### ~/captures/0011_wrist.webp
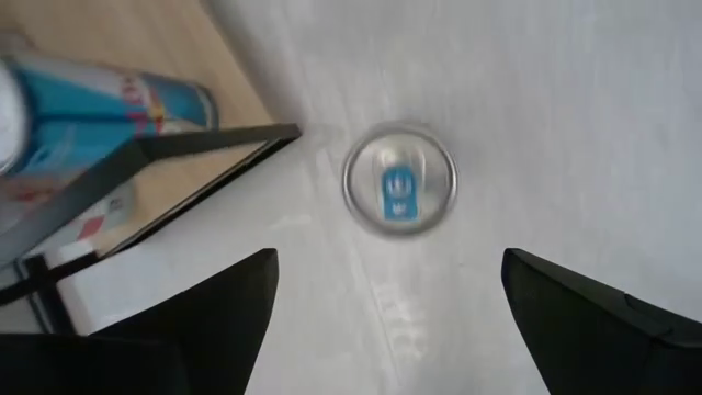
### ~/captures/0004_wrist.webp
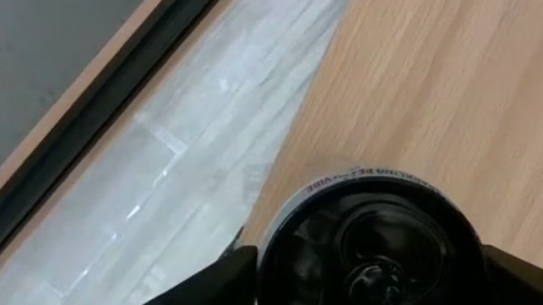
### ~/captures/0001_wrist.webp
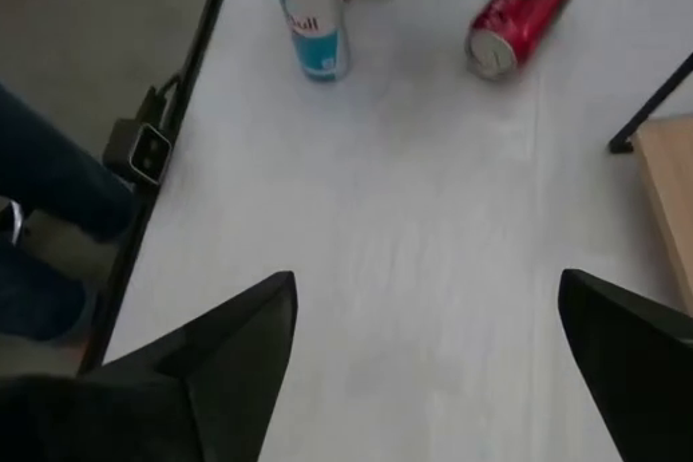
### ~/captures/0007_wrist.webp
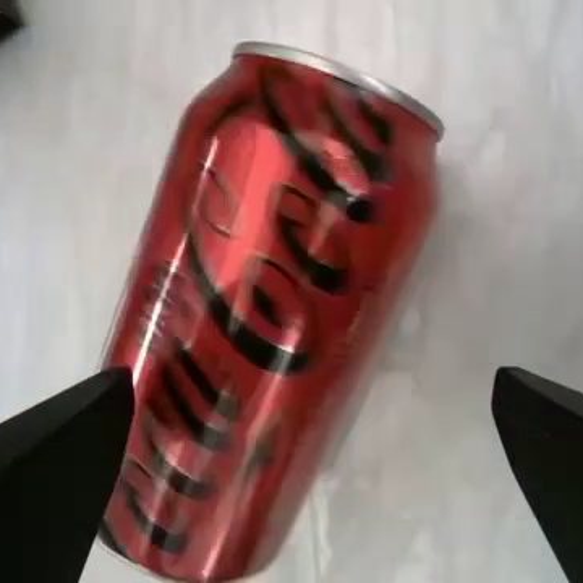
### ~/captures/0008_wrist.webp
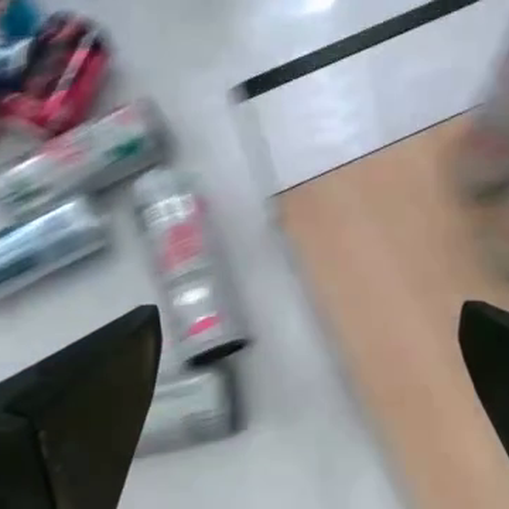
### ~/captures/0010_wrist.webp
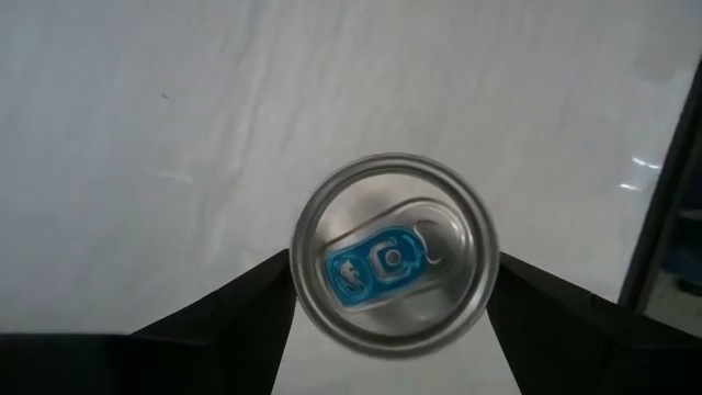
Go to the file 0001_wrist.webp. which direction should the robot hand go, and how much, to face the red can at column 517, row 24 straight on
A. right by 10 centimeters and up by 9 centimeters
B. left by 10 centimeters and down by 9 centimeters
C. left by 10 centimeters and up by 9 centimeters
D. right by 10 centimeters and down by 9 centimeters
A
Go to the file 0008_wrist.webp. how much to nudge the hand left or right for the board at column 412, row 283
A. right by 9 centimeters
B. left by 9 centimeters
A
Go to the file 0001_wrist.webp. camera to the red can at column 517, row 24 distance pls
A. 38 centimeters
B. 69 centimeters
A
